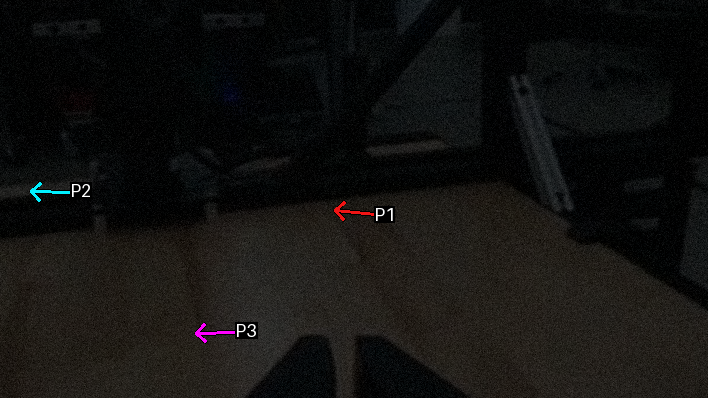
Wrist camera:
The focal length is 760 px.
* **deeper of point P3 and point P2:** point P2
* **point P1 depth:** 76.1 cm
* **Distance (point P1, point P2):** 34.5 cm
